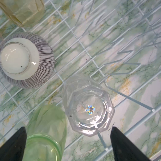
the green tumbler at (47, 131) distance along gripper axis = 0.035 m
